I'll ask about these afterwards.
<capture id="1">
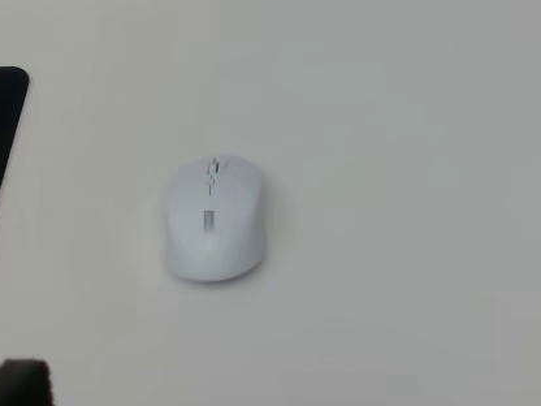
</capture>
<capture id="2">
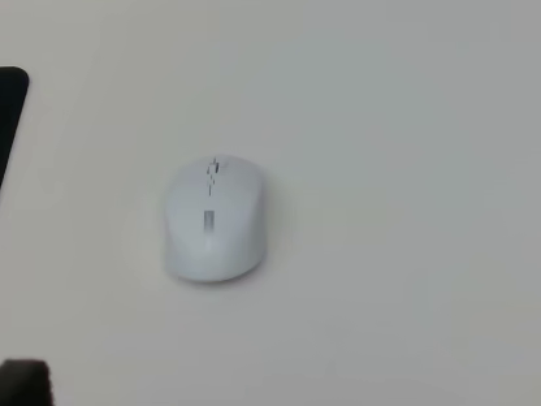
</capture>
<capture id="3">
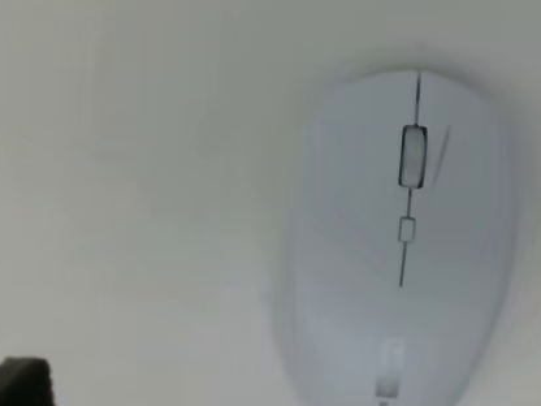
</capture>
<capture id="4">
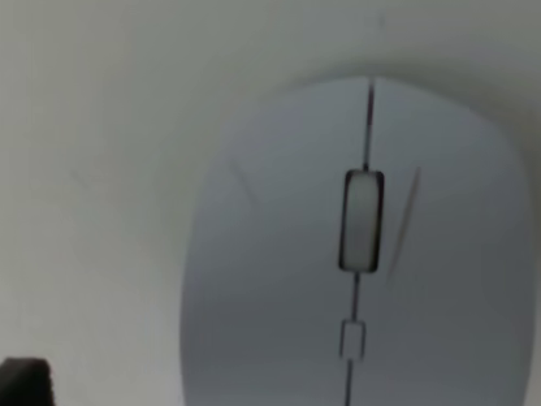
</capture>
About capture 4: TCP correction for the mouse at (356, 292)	Right by 6 mm / up by 9 mm.
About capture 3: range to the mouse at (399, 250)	218 mm.
